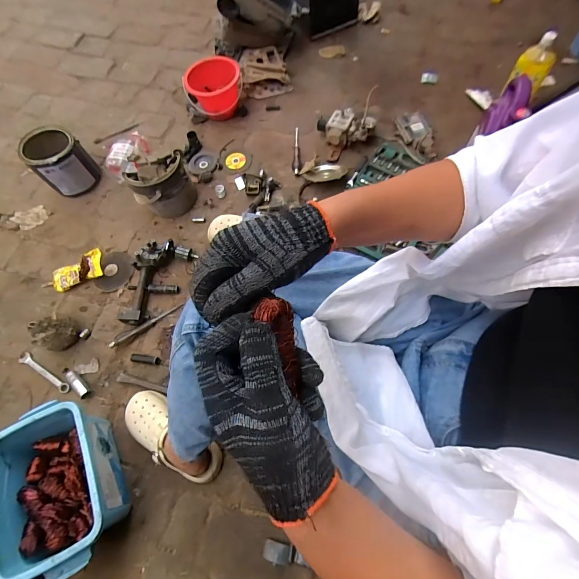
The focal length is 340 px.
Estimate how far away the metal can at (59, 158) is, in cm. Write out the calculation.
Opposite edges: (28, 132), (93, 189)
Real size across the view ≈ 25.2 cm
Size in pixels = sqrt((93 - 28)^2 + (189 - 132)^2) = 86 px
Distance from the camera = focal length * real size / size in pixels = 340 * 25.2 / 86 = 99.6 cm
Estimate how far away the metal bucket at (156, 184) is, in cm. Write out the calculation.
Opposite edges: (149, 161), (174, 218)
Real size across the view ≈ 17.8 cm
Size in pixels = sqrt((174 - 149)^2 + (218 - 161)^2) = 62 px
Distance from the camera = focal length * real size / size in pixels = 340 * 17.8 / 62 = 97.6 cm
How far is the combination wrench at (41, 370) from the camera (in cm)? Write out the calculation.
Opposite edges: (20, 355), (70, 390)
Real size across the view ≈ 15.3 cm
Size in pixels = sqrt((70 - 20)^2 + (390 - 355)^2) = 61 px
Distance from the camera = focal length * real size / size in pixels = 340 * 15.3 / 61 = 85.3 cm
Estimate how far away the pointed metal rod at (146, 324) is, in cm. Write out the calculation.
Opposite edges: (108, 345), (182, 307)
Real size across the view ≈ 21.6 cm
Size in pixels = sqrt((182 - 108)^2 + (345 - 307)^2) = 83 px
Distance from the camera = focal length * real size / size in pixels = 340 * 21.6 / 83 = 88.5 cm
